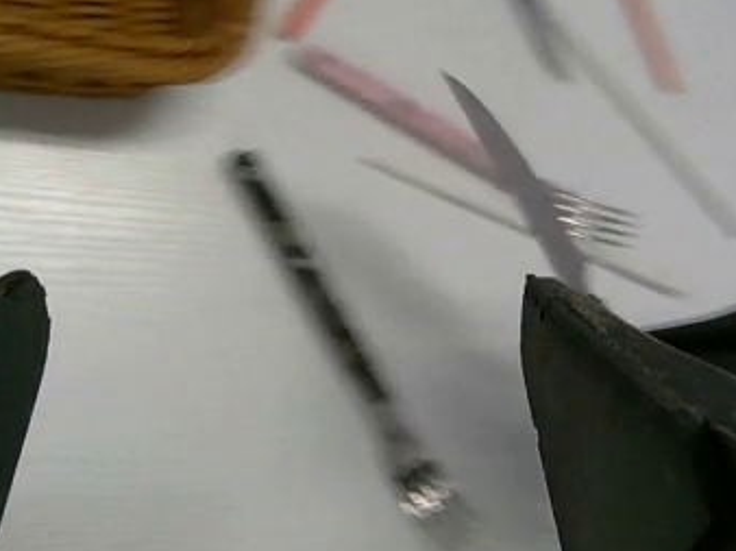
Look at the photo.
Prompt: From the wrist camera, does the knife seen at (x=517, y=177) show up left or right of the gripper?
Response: right

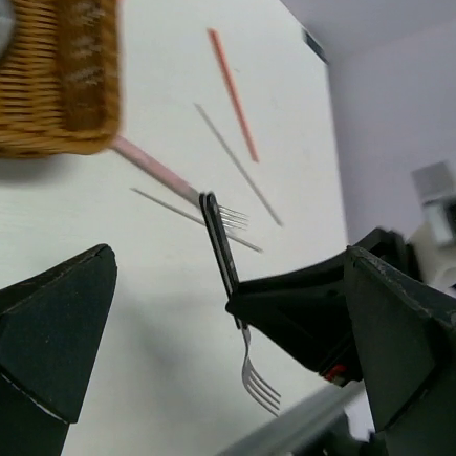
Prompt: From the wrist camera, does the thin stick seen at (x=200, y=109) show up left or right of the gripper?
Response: left

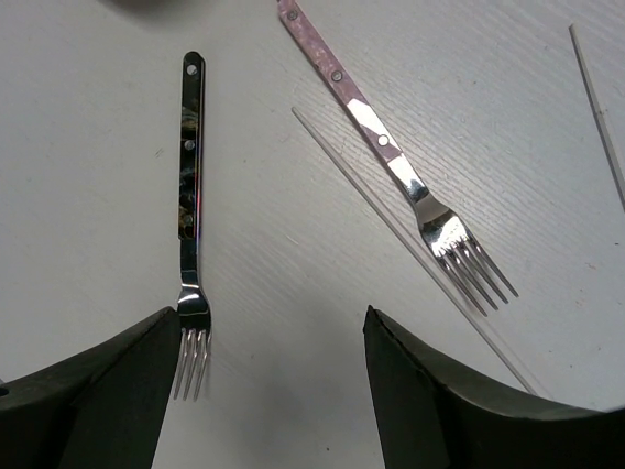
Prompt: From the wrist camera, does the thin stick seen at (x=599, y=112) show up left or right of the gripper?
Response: right

